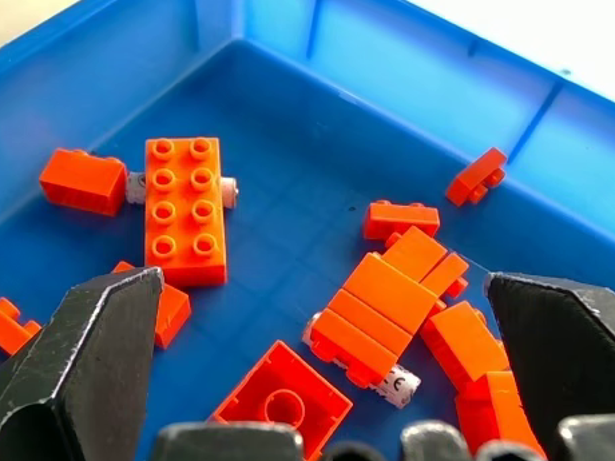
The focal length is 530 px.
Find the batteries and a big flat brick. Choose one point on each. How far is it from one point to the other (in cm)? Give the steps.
Batteries: pixel (399, 386), depth: about 18.5 cm
Big flat brick: pixel (186, 209), depth: about 20.2 cm
Difference across the image: about 10.1 cm
Depth difference = 20.2 - 18.5 = 1.7 cm
Distance = sqrt(difference across the image^2 + depth difference^2) = sqrt(10.1^2 + 1.7^2) = 10.2 cm
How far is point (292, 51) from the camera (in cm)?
26.7
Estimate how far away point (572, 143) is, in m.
0.225
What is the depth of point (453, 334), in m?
0.192
